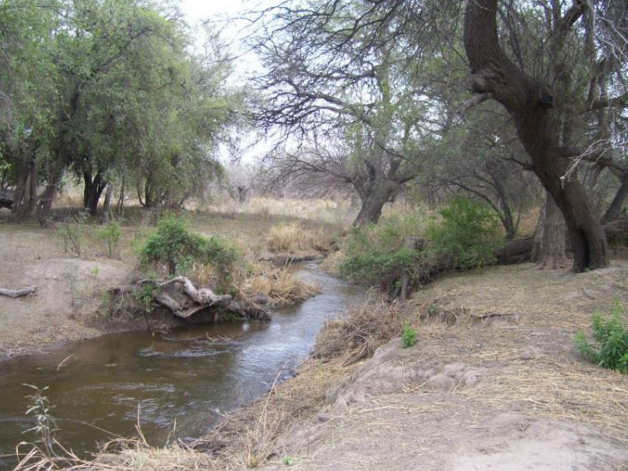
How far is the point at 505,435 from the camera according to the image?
135 inches

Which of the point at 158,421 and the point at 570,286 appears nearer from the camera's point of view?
the point at 158,421

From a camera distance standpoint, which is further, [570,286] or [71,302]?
[71,302]

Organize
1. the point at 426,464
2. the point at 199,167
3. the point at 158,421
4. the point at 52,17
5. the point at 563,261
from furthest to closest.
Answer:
the point at 199,167, the point at 52,17, the point at 563,261, the point at 158,421, the point at 426,464

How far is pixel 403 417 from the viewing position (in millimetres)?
4094

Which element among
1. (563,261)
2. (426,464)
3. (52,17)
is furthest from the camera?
(52,17)

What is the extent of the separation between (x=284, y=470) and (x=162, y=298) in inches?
311

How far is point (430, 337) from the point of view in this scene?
6.43 m

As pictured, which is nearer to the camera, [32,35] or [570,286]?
[570,286]

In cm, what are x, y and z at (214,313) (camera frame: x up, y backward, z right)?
(-169, -1156, -217)

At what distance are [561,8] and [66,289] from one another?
34.3 ft

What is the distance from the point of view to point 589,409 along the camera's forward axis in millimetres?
3726

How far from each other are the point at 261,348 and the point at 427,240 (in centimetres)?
473

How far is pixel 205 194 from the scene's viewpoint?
24218 mm

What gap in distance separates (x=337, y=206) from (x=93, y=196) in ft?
46.7

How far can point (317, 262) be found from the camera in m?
19.2

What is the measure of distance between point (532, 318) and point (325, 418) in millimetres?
3327

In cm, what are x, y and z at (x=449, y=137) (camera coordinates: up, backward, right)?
(193, -1047, 268)

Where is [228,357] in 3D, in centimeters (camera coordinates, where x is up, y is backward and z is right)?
(-210, -916, -147)

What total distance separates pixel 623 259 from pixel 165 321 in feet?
30.1

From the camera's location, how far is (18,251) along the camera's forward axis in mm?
11961

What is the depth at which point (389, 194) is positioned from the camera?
68.3 ft

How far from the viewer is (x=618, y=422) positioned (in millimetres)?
3497
